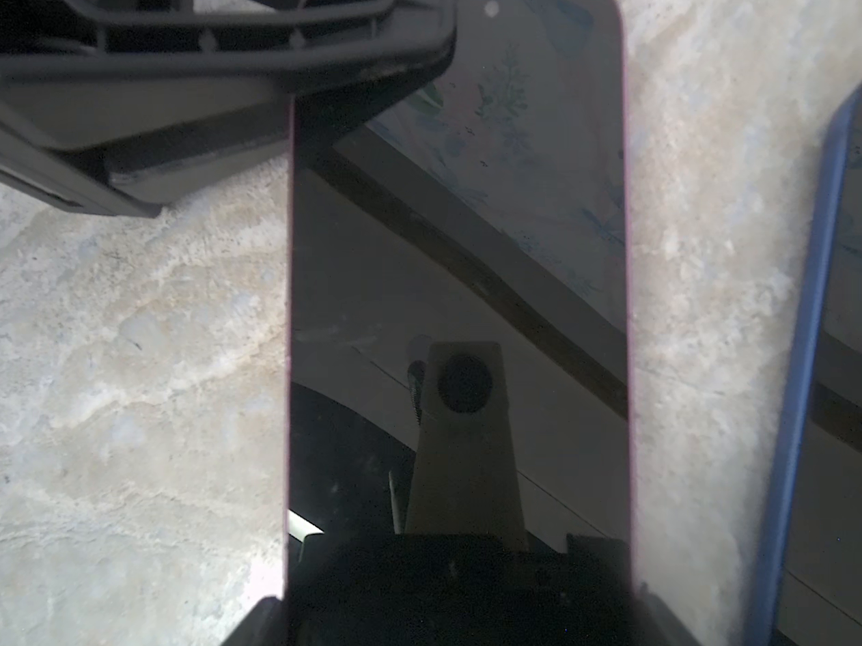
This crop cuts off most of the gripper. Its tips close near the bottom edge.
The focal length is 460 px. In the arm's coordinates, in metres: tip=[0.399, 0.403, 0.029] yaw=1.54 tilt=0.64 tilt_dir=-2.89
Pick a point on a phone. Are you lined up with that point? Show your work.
Phone: pixel (462, 584)
Going straight down, the gripper lands at: (451, 624)
Gap right in the image ≈ 0.003 m
Gap up in the image ≈ 0.009 m
Image right, in the arm's axes = (cos(yaw), sin(yaw)) = (cos(1.54), sin(1.54)) = (0.031, 1.000)
Image up, in the arm's axes = (-sin(yaw), cos(yaw)) = (-1.000, 0.031)
Move = gap right * image right + gap up * image up = 0.003 * (0.031, 1.000) + 0.009 * (-1.000, 0.031) = (-0.009, 0.003) m
Target = tip + move = (0.399, 0.403) + (-0.009, 0.003) = (0.390, 0.406) m
Length of the move = sqrt((-0.009)^2 + 0.003^2) = 0.009 m
Lined up (within 0.02 m)? 0.009 < 0.02, so yes
